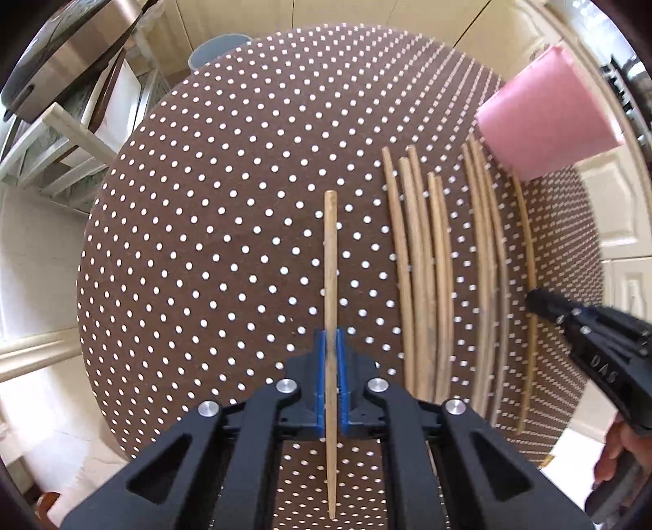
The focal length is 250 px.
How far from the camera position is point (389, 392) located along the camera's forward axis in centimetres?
7.3

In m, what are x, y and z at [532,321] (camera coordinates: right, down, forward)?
(0.150, 0.036, 0.136)

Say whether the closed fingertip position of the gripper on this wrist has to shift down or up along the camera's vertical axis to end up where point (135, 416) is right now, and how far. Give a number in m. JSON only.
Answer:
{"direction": "down", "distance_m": 0.047}

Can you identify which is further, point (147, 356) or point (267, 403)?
point (147, 356)

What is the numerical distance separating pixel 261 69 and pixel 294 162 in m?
0.073

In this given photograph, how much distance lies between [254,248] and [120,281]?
0.247 feet

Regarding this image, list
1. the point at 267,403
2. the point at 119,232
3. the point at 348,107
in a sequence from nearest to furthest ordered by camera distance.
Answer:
the point at 267,403, the point at 119,232, the point at 348,107

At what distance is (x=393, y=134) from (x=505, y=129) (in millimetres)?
102

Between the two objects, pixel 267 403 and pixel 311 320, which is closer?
pixel 267 403

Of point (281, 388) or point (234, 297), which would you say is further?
point (234, 297)

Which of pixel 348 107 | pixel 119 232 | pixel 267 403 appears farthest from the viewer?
pixel 348 107

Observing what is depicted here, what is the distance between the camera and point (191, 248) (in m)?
0.103

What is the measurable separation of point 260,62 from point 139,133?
0.275ft

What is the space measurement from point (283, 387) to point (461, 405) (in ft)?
0.192

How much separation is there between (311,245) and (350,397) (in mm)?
67

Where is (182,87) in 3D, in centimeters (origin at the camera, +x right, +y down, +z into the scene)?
(-8.8, -11.2, 10.1)

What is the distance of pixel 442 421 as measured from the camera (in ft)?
0.201

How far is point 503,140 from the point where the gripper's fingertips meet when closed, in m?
0.185

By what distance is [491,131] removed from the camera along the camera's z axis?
0.434ft

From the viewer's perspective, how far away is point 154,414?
0.095m

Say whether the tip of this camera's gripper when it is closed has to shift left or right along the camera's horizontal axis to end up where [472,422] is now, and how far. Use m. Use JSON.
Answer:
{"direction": "right", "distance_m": 0.042}

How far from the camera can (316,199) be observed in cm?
11.4

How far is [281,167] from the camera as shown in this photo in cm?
11.2

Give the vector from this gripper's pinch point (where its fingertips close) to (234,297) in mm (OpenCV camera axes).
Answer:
(-41, -23, -24)

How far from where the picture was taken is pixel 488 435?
0.049 metres

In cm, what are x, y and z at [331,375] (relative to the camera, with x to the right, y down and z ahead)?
(0.2, 4.9, 11.2)

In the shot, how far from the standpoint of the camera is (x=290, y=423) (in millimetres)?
66
